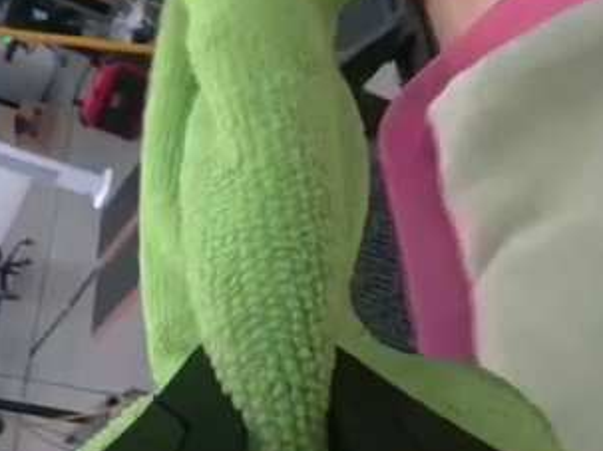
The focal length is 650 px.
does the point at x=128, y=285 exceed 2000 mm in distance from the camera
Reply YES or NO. YES
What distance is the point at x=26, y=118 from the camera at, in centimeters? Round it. approximately 449 cm
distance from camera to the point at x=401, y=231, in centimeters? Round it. approximately 27 cm
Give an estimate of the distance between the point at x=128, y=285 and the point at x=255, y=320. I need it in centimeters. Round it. approximately 328 cm
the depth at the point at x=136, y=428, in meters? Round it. approximately 0.07 m
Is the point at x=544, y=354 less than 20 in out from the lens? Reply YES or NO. YES
